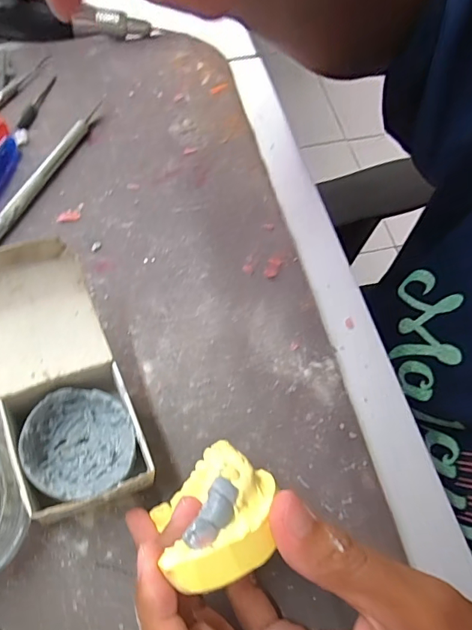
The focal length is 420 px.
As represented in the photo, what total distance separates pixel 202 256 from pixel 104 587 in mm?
188

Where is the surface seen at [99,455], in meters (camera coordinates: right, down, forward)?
(-0.061, 0.062, 0.174)

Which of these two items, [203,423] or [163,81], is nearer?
[203,423]

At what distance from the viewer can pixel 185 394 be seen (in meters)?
0.217

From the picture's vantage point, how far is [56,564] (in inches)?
6.21

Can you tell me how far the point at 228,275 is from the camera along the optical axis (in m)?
0.261

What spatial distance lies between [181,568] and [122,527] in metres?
0.077

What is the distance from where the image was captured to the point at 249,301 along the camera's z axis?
25.5 cm

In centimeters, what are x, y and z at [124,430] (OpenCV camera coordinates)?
(-4.9, 5.1, 17.4)

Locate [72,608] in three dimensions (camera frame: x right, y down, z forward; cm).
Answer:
(-7.0, 12.8, 15.0)

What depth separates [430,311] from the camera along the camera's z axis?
291 millimetres

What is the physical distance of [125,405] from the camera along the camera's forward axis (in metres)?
0.173

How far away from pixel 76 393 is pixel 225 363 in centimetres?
8.2

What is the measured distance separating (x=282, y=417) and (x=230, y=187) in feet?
0.489

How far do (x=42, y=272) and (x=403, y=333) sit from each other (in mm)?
229

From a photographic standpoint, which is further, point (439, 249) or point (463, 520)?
point (439, 249)

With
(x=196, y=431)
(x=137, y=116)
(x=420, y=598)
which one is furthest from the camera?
(x=137, y=116)

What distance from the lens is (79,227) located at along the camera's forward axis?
259 mm

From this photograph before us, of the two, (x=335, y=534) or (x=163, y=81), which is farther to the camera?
(x=163, y=81)

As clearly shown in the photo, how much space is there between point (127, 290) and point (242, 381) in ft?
0.270

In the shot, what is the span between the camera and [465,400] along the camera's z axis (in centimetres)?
23.2

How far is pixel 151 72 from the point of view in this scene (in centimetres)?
33.5

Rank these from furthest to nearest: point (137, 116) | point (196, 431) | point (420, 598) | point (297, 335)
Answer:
1. point (137, 116)
2. point (297, 335)
3. point (196, 431)
4. point (420, 598)
